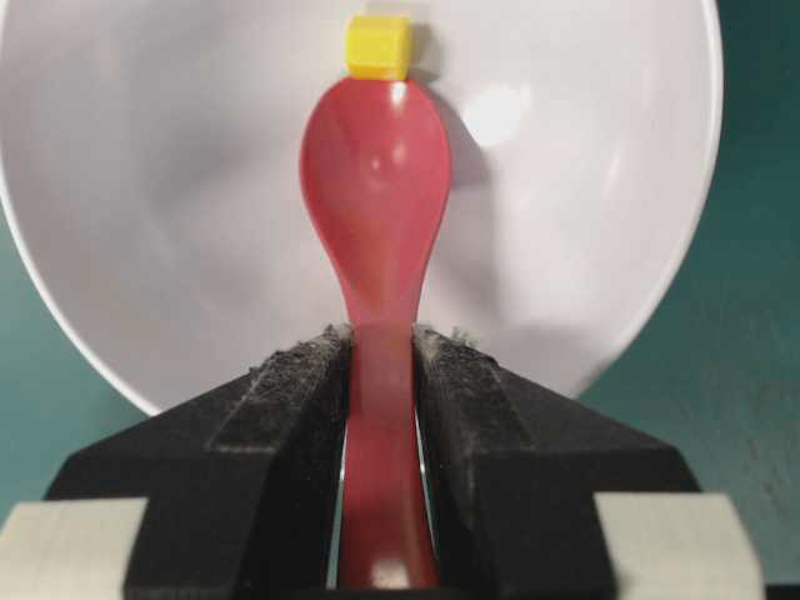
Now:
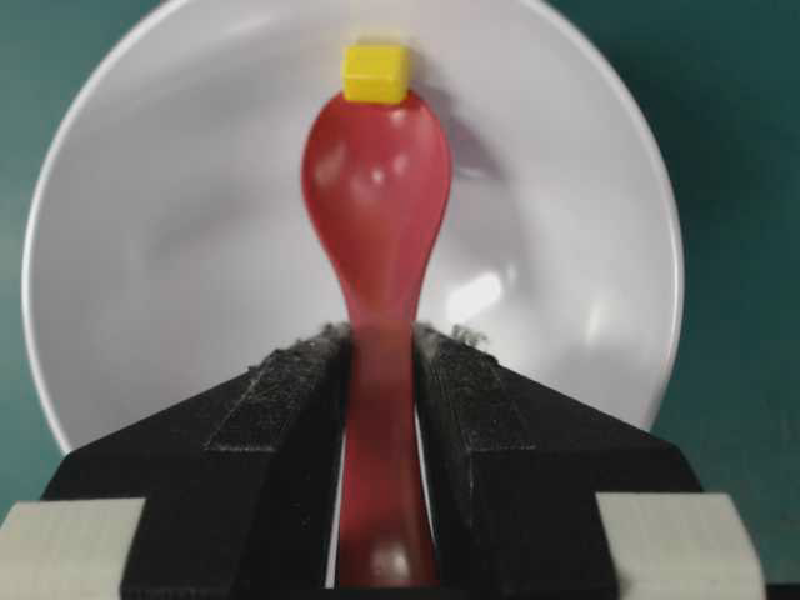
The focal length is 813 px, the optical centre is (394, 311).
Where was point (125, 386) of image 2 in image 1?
[108, 236]
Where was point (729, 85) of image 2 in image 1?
out of view
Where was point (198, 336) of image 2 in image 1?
[186, 184]
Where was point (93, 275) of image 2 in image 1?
[65, 112]
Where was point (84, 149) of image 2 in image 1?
out of view
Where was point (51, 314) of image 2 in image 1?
[20, 154]
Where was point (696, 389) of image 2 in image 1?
[726, 240]
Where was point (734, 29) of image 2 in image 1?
out of view
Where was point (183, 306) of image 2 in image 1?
[168, 151]
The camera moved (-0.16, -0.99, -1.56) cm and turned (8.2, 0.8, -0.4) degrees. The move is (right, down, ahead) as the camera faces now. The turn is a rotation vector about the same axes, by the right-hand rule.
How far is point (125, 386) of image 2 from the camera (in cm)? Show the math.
Match in image 1: (108, 236)
Lens distortion: small
With the camera's turn undone = (108, 236) rotated by (-8.2, -0.8, 0.4) degrees = (96, 350)
Shift in y = 350 - 386 = -36 px
Pixels from centre = 350 - 311 = 39 px
Depth = (focal length · move down - pixels from centre · move ahead) / shift = (813 · (-0.99) - 39 · (-1.56)) / (-36) = (-804.87 - (-60.84)) / (-36) = -744.03 / (-36) = 20.7 cm
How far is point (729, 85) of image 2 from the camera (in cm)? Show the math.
Match in image 1: out of view, so can't triangulate
Depth by eye ≈ 23.1 cm
